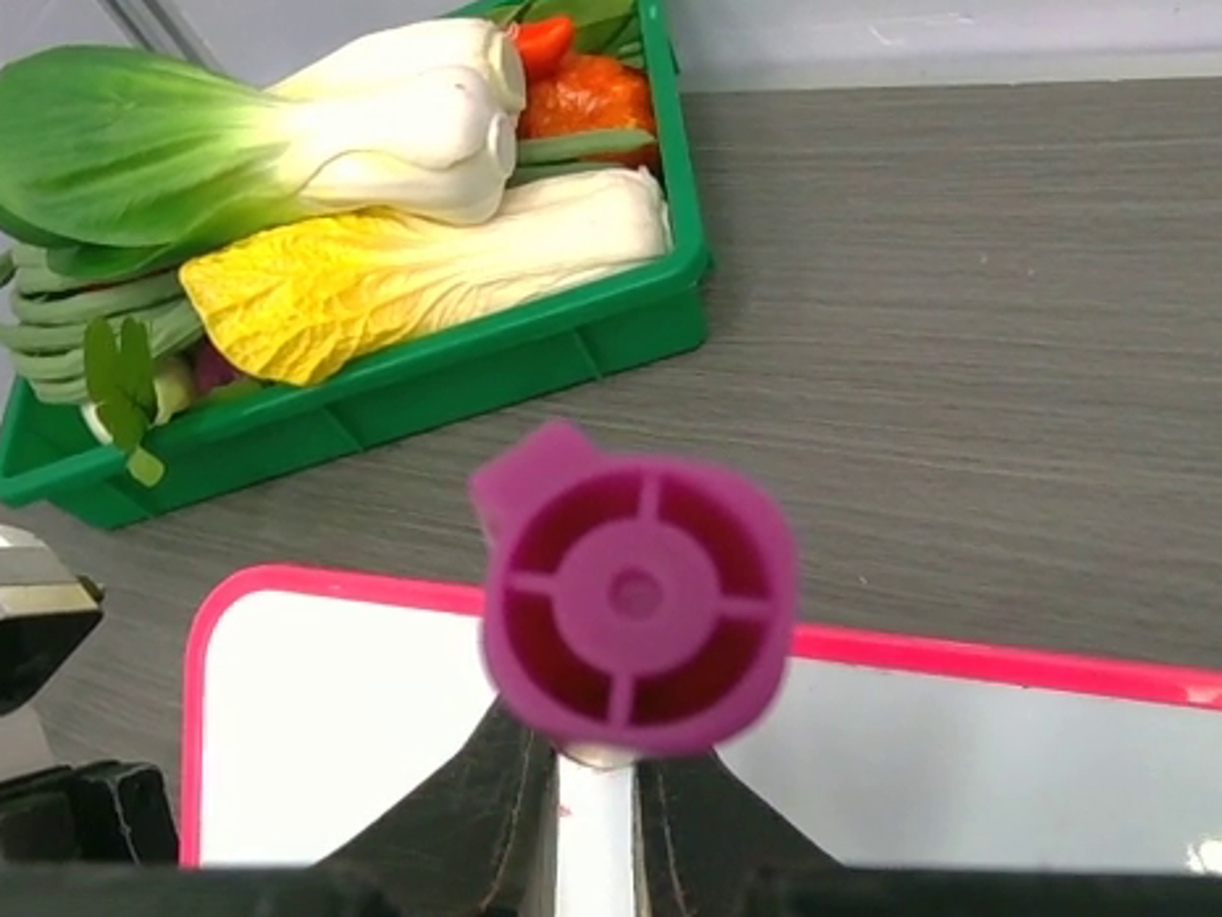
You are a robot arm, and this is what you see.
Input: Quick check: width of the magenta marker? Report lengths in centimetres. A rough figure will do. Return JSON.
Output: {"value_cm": 2}
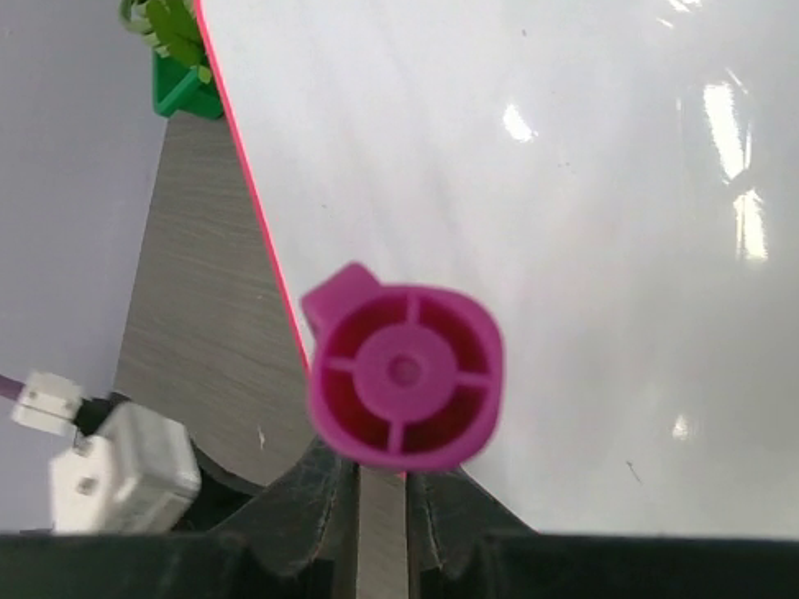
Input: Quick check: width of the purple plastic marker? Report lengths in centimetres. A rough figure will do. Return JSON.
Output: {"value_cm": 2}
